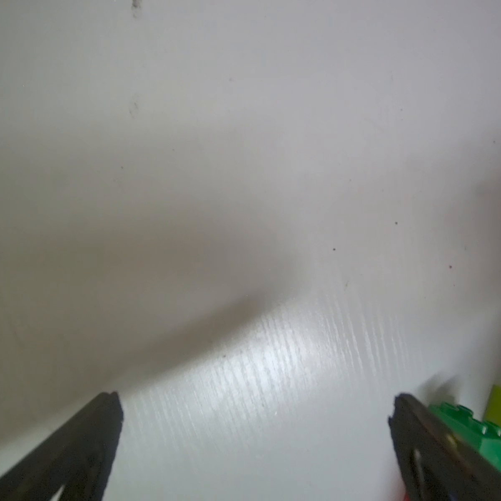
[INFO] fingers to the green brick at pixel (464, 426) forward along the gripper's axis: 3.8cm
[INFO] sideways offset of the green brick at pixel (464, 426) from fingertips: 12.1cm right
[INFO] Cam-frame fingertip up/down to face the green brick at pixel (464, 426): down
